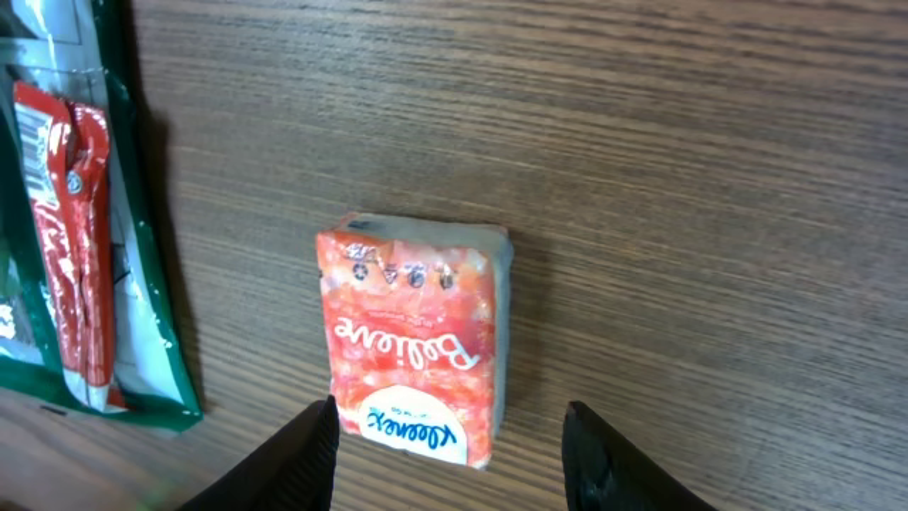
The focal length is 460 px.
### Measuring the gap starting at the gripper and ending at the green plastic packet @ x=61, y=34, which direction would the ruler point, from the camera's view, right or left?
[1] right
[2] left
2

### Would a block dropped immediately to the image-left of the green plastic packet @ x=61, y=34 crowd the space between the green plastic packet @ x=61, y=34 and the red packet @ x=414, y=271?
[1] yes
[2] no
2

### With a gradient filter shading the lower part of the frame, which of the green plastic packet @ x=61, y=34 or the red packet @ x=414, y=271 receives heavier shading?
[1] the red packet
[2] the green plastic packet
1

